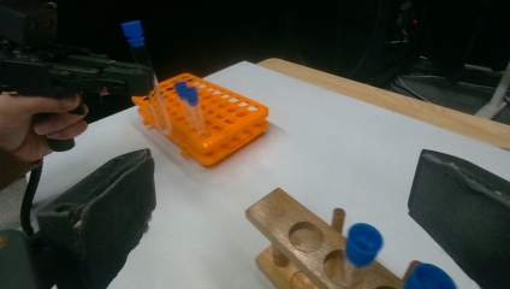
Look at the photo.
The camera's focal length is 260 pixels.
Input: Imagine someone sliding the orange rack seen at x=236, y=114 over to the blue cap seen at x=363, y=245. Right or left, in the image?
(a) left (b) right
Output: (b)
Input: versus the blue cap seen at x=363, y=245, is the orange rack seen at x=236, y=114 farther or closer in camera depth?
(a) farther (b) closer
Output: (a)
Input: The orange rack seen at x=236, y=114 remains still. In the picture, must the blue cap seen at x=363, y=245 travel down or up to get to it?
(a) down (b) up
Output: (b)
